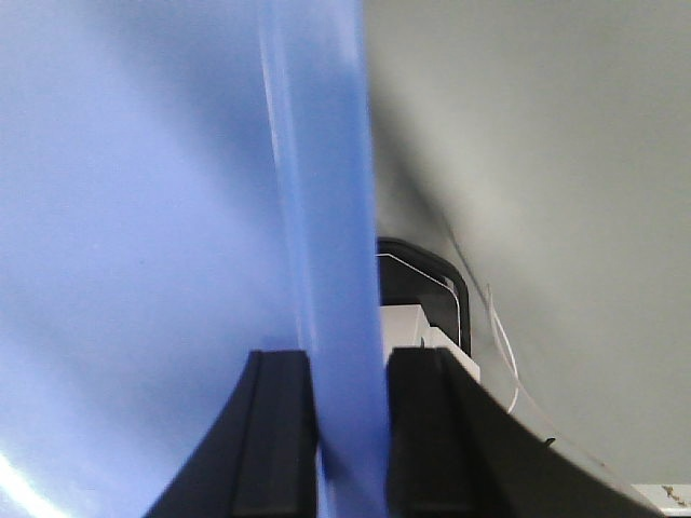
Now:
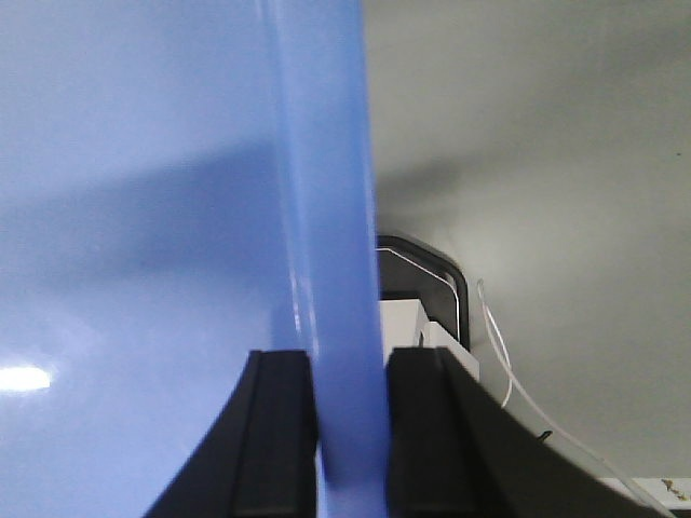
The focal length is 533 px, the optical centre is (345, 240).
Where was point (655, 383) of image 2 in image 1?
[660, 389]
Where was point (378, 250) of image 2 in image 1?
[379, 256]
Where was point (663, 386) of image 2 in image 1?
[668, 392]
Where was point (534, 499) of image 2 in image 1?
on the gripper
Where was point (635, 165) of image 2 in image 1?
[638, 170]
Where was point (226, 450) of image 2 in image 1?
on the gripper
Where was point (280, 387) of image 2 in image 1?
on the gripper
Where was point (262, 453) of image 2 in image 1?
on the gripper
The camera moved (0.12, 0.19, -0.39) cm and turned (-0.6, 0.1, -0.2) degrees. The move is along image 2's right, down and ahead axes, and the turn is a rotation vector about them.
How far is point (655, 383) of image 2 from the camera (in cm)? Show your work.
Match in image 1: (660, 389)
Lens distortion: small
With the camera's turn undone = (660, 389) rotated by (0.6, -0.1, 0.2) degrees = (657, 384)
Disparity in x = 657 - 655 = 2 px, too small to triangulate
Depth by eye ≈ 102.8 cm
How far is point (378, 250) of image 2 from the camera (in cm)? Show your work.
Match in image 1: (379, 256)
Lens distortion: small
With the camera's turn undone = (379, 256) rotated by (0.6, -0.1, 0.2) degrees = (378, 251)
Disparity in y = 251 - 250 = 1 px, too small to triangulate
Depth by eye ≈ 137.8 cm
